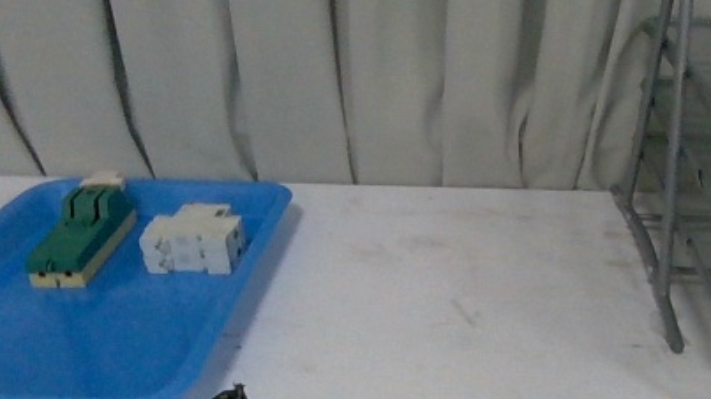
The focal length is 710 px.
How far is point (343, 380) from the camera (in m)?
0.51
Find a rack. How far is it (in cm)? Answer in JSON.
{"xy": [669, 152], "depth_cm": 54.1}
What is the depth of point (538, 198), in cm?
76.5
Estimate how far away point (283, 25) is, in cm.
66.6
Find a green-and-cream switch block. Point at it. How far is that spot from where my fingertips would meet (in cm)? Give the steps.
Where the fingertips would meet: pixel (523, 397), depth ≈ 10.2 cm
Green-and-cream switch block: pixel (83, 233), depth ≈ 62.2 cm
Ahead = object depth - fingertip depth = 62.2 - 10.2 = 52.0 cm
Right of the fingertips ≈ -34.4 cm
Down from the fingertips ≈ -3.4 cm
Straight-line distance = √(ahead² + right² + down²) = √(52.0² + (-34.4)² + (-3.4)²) = 62.4 cm
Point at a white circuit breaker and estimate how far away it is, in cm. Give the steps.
Pixel: (193, 240)
Edges: (140, 239), (244, 239)
Apparent size = 244 - 140 = 104 px
True size ≈ 8.8 cm
Distance = focal length × true size / apparent size = 710 × 8.8 / 104 = 60.1 cm
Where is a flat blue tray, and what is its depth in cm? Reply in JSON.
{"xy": [4, 346], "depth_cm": 53.4}
